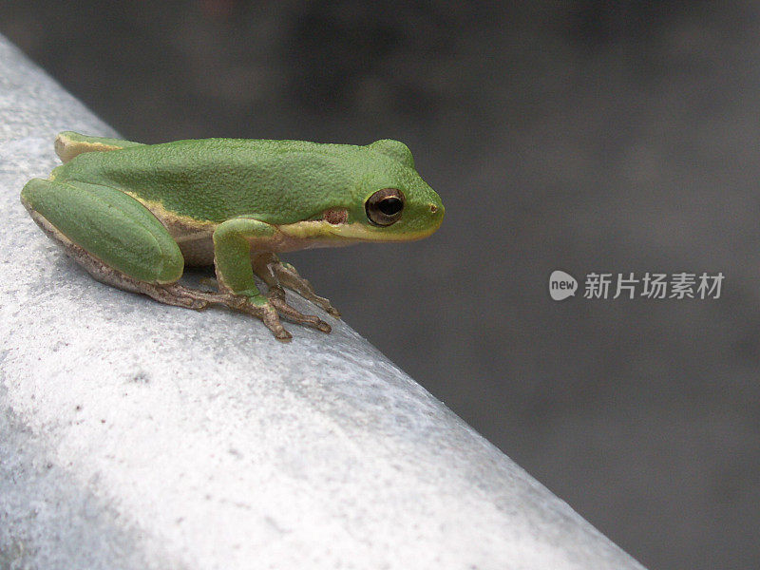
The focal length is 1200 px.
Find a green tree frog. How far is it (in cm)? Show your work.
Pixel: (226, 212)
Opposite edges: (32, 215), (443, 212)
Size in the image = √((443 - 32)² + (215 - 212)²) = 411 px
Real size ≈ 4.3 cm
Distance = focal length × real size / size in the image = 1200 × 4.3 / 411 = 12.6 cm
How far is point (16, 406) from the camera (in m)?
0.11
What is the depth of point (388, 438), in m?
0.11
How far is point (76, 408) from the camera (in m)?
0.11
